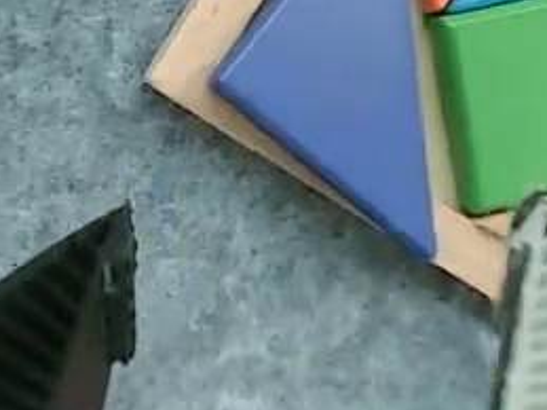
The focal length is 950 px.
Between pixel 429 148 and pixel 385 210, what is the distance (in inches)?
0.53

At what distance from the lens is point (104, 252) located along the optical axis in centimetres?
11.9

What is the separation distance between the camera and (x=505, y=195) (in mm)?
170

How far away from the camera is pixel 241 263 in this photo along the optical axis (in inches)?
6.83

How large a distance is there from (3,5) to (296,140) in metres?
0.05

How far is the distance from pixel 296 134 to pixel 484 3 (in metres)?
0.04

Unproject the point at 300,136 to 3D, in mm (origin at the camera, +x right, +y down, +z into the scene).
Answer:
(5, -11, 160)

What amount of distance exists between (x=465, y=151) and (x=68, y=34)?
71mm

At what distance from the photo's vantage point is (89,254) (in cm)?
11.9

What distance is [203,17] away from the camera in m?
0.16

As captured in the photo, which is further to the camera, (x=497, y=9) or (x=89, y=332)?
(x=497, y=9)

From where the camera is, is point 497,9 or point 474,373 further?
point 474,373

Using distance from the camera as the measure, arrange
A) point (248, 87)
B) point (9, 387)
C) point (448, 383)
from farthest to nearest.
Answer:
point (448, 383) → point (248, 87) → point (9, 387)

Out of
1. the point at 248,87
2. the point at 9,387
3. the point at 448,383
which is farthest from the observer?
the point at 448,383

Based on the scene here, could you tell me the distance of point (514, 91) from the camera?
0.17m

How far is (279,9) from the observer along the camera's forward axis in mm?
154

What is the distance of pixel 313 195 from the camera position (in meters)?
0.17

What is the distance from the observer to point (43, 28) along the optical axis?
157 mm

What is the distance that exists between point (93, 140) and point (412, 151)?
54mm

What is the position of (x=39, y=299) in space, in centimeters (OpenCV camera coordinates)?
(-2.7, 1.1, 11.0)

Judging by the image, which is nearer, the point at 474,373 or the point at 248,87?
the point at 248,87

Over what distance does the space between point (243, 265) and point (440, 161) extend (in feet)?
0.13

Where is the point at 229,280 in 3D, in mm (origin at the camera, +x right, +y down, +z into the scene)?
(-8, 13, 174)
